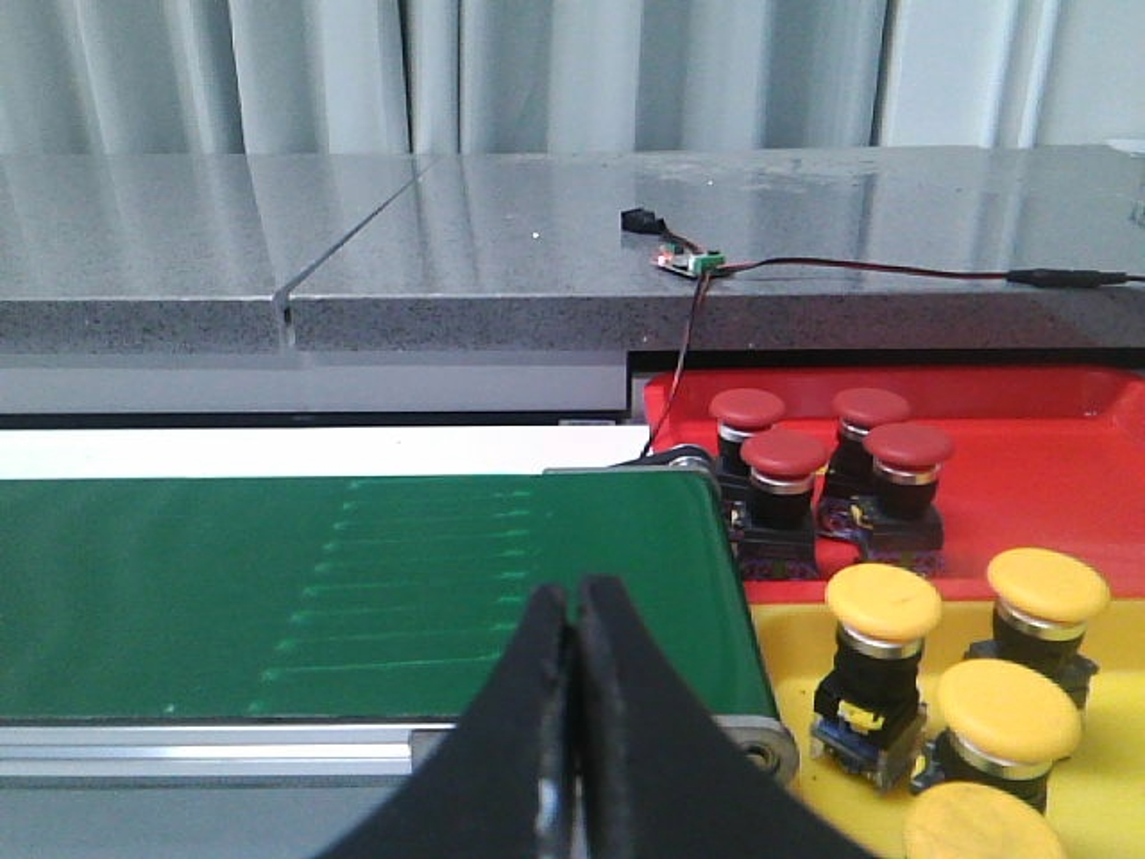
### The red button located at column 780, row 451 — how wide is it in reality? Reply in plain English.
The width across the red button located at column 780, row 451 works out to 3.6 centimeters.

